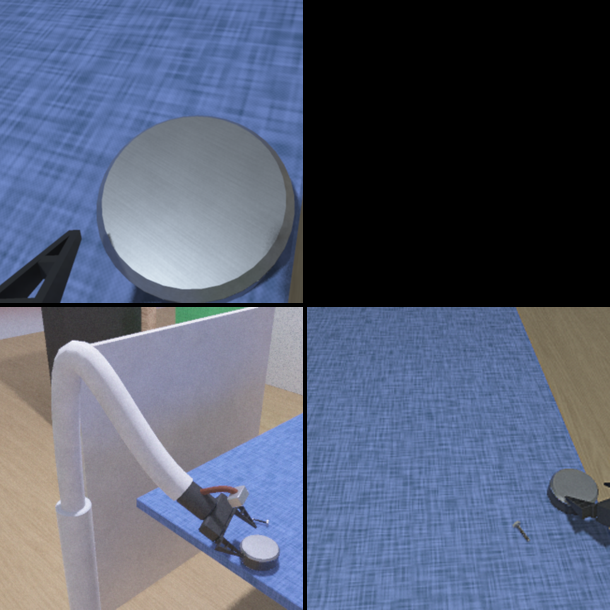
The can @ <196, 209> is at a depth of 111 mm.
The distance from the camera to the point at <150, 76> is 209 mm.
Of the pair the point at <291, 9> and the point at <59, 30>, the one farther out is the point at <59, 30>.
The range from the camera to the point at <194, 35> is 225 mm.
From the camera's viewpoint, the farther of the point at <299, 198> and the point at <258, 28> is the point at <258, 28>.
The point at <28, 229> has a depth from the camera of 164 mm.
